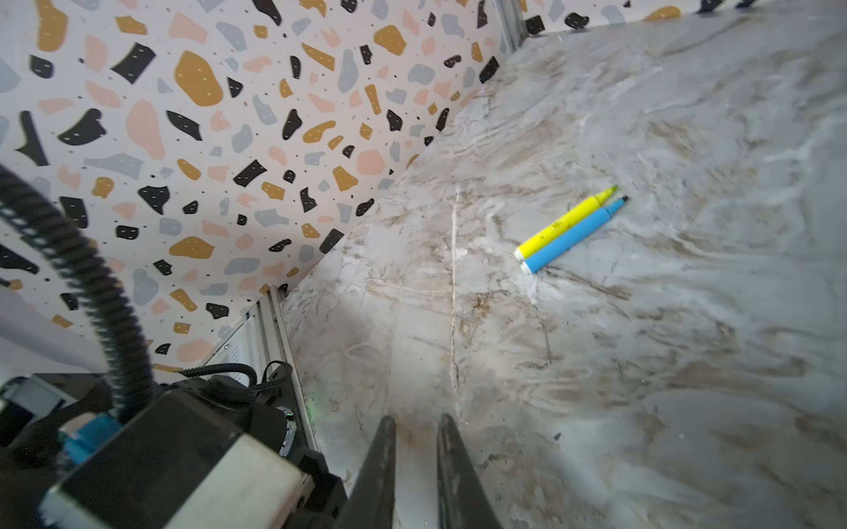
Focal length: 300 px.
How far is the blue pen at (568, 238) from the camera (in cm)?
29.3
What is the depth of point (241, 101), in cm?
47.8
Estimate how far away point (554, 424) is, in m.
0.239
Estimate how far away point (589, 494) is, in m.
0.207
